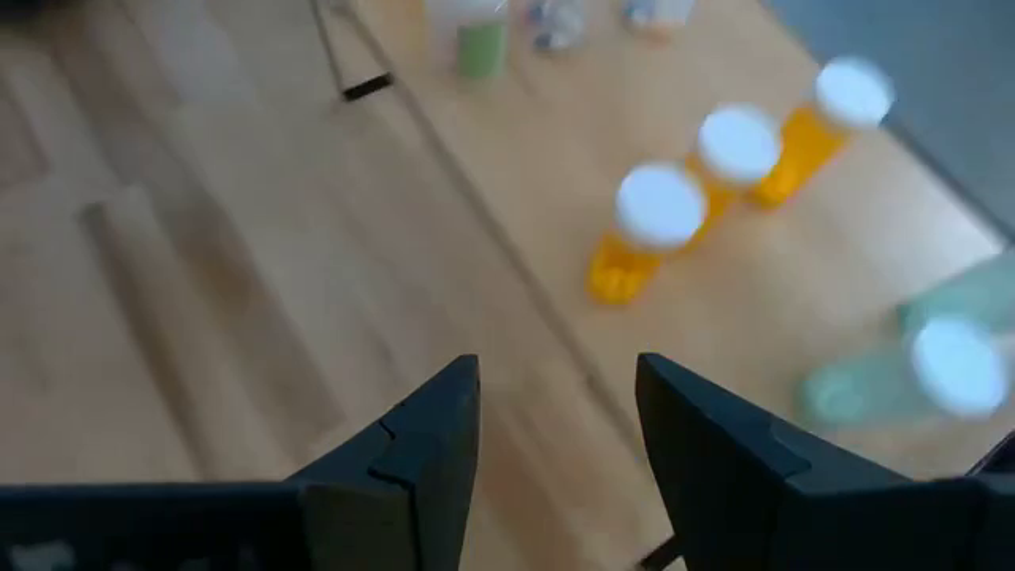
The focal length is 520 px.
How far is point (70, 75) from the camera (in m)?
0.391
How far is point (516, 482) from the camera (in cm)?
31.3
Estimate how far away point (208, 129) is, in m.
0.385
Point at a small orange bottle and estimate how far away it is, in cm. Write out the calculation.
Position in the image: (731, 160)
Endpoints: (696, 139), (746, 193)
Apparent size = √((746 − 696)² + (193 − 139)²) = 74 px
Physical size ≈ 2.3 cm
Depth = focal length × physical size ÷ apparent size = 520 × 2.3 ÷ 74 = 16.2 cm
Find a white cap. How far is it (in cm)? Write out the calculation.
Position in the image: (660, 199)
Endpoints: (616, 205), (704, 205)
Apparent size = 704 − 616 = 88 px
Physical size ≈ 2.7 cm
Depth = focal length × physical size ÷ apparent size = 520 × 2.7 ÷ 88 = 16.0 cm
